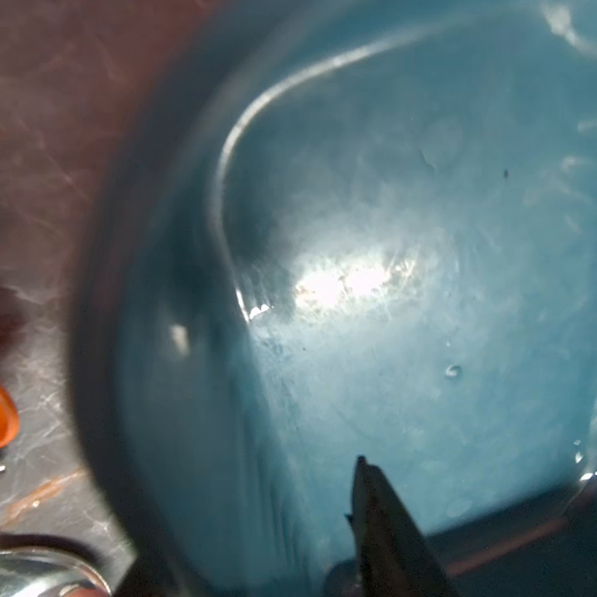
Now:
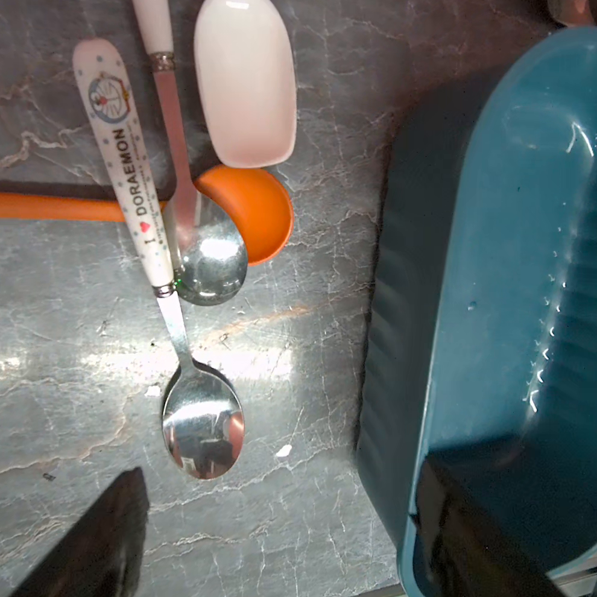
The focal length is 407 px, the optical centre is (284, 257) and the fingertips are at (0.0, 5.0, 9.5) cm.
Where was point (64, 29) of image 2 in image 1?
out of view
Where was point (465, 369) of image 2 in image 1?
[470, 440]
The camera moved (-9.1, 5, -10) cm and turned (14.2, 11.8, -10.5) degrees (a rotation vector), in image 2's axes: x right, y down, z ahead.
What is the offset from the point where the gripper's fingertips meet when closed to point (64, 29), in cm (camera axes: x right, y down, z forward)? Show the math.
Match in image 1: out of view, so can't triangulate
Estimated depth ~ 14.1 cm
Right of the camera ~ -7.6 cm
Down from the camera ~ -7.4 cm
Offset = (right, down, depth) - fingertips = (-7.6, -7.4, 14.1) - (0.0, 5.0, 9.5) = (-7.6, -12.4, 4.6) cm
Between the fingers? no
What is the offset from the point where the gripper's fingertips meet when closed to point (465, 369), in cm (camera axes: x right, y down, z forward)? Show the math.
Match in image 1: (470, 440)
Lens distortion: small
Without the rotation = (470, 440) rotated by (-14.2, -11.8, 10.5) degrees = (349, 589)
Parallax in y = 589 - 369 = 220 px
Pixels from centre = 589 - 257 = 332 px
Depth = (focal length * move down - pixels from centre * move ahead) / parallax = (407 * 5 - 332 * (-10)) / 220 = (2035 - (-3320)) / 220 = 5355 / 220 = 24.3 cm
Right of the camera ~ 10.9 cm
Down from the camera ~ 6.3 cm
Offset = (right, down, depth) - fingertips = (10.9, 6.3, 24.3) - (0.0, 5.0, 9.5) = (10.9, 1.3, 14.8) cm
Between the fingers? no
